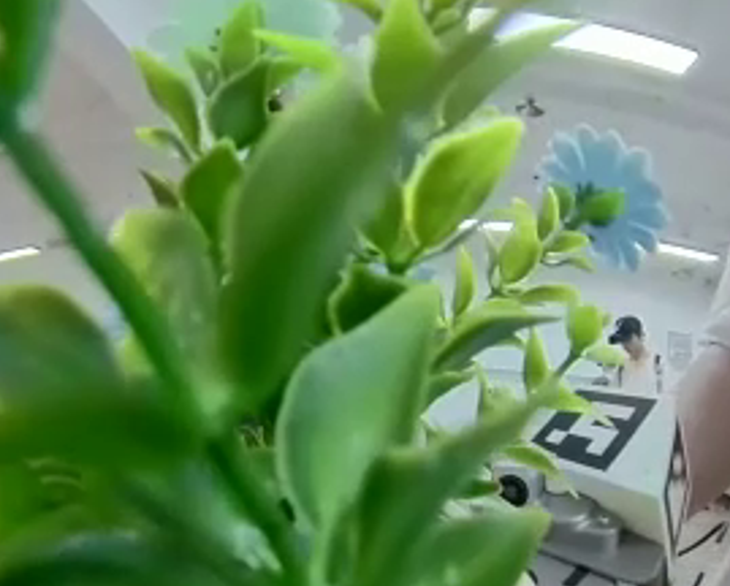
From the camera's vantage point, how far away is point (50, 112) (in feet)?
9.512

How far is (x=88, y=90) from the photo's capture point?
2.831 metres

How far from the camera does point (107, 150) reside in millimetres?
3412

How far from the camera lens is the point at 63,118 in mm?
2980
